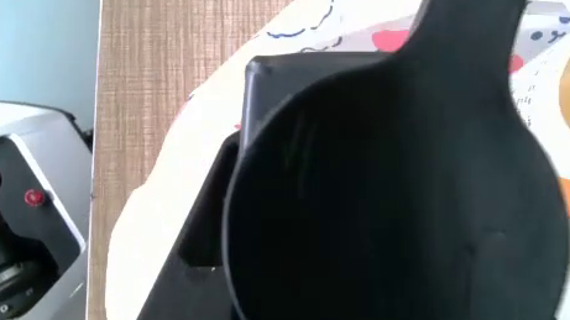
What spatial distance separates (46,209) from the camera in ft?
2.30

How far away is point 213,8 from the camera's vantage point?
280 mm

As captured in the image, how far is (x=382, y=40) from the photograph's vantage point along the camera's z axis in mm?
212

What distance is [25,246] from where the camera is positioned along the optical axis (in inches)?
28.20

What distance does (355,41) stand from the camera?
8.19 inches

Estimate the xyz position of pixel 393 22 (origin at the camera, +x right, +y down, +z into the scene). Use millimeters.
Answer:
(57, -72, 211)

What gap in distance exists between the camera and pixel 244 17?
280 mm

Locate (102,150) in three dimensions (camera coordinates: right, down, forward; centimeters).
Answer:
(-11.2, -0.6, 24.6)

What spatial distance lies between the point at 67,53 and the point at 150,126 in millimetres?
841

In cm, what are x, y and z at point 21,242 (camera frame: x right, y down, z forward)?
(-47.3, 14.9, 71.5)

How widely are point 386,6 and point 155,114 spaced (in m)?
0.15

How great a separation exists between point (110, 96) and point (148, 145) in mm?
41

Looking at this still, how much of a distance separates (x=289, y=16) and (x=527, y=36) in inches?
5.23

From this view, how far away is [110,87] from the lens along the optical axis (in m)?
0.26

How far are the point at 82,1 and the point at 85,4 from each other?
0.01m

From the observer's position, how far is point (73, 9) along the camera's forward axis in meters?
0.96

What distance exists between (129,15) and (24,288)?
2.189 feet

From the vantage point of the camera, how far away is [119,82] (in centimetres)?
25.8
